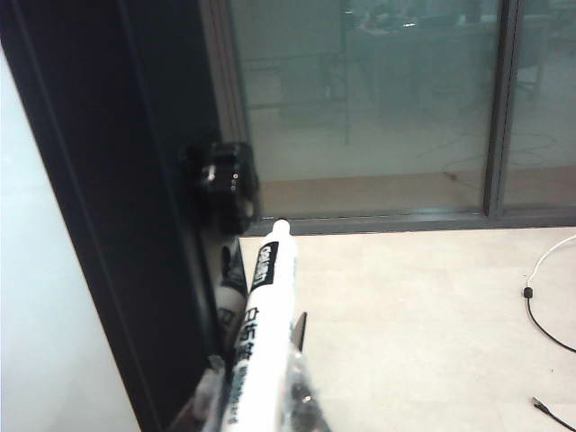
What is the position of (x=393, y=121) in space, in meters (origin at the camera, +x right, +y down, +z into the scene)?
(0.408, -0.376, 1.661)

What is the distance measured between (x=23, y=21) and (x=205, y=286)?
61 mm

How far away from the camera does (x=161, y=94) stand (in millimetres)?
78

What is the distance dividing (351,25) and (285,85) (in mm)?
326

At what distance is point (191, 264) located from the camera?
89 mm

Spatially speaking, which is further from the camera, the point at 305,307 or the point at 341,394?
the point at 305,307

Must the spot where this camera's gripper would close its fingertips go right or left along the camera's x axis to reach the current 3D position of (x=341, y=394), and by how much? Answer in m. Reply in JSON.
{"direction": "right", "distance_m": 0.137}

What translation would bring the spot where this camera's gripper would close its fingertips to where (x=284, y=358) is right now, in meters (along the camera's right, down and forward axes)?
(0.007, 0.001, 0.013)

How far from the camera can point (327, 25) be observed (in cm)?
151.9

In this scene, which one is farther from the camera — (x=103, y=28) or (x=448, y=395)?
(x=448, y=395)

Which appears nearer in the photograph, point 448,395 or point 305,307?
point 448,395

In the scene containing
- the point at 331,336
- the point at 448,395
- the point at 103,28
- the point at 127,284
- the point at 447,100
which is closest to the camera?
the point at 103,28

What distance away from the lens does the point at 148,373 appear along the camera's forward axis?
4.12 inches

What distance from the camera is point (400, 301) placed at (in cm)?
140.6

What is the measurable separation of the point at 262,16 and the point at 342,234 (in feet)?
3.124

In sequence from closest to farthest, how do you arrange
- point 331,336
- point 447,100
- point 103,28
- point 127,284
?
point 103,28
point 127,284
point 331,336
point 447,100

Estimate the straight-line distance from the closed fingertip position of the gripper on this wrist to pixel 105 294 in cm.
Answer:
4.0

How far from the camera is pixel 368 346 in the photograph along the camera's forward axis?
1.226 m

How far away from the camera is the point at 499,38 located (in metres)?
1.508

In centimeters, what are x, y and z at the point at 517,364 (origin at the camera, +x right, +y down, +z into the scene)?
(61.5, 41.0, 113.0)

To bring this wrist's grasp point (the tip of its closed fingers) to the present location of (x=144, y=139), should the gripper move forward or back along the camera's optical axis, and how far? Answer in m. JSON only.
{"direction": "back", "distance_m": 0.019}

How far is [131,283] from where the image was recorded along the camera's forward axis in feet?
0.301

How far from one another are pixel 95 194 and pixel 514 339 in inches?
54.09

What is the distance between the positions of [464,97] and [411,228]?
0.576m

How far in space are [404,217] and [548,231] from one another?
60.1 cm

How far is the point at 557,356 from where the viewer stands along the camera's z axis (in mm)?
1138

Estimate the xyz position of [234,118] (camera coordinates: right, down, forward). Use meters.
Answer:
(-0.237, -0.390, 1.655)
